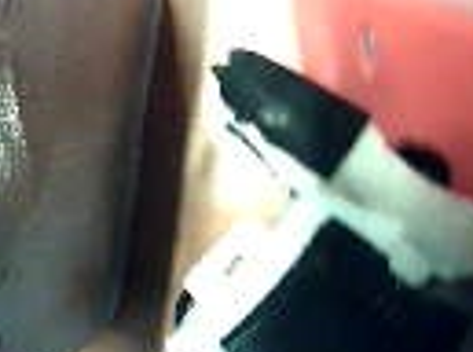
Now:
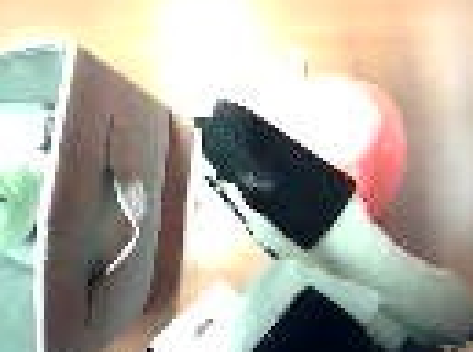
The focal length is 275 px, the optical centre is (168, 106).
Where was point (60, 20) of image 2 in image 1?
out of view
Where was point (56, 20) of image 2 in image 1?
out of view
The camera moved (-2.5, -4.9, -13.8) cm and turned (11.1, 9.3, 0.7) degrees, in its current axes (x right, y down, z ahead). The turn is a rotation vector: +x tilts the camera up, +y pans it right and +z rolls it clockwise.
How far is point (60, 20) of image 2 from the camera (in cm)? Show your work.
Match in image 1: out of view, so can't triangulate
Depth ≈ 39.3 cm
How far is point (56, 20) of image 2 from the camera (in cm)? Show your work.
Match in image 1: out of view, so can't triangulate
Depth ≈ 39.6 cm
